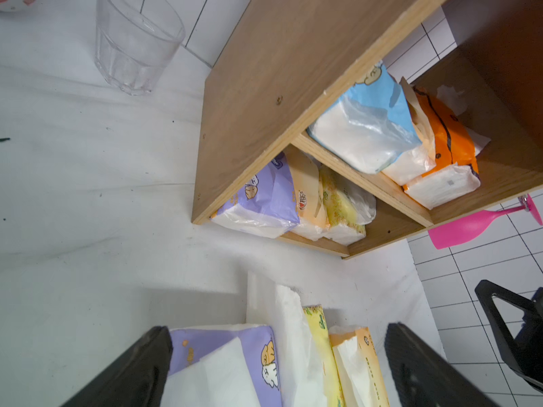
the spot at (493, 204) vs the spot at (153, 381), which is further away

the spot at (493, 204)

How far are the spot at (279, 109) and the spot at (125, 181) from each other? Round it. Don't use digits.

eighteen centimetres

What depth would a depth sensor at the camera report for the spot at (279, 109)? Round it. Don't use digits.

nineteen centimetres

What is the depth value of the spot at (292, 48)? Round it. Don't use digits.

twenty centimetres

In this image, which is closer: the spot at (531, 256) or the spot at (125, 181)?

the spot at (125, 181)

